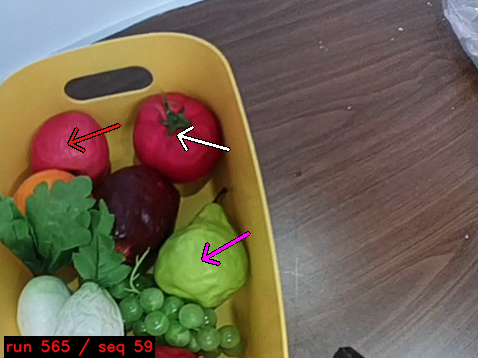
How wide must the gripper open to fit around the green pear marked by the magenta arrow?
0.067m.
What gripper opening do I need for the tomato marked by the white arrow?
0.072m.
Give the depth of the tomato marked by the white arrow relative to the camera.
0.275m.
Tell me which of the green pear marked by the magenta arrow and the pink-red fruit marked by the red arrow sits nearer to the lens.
The green pear.
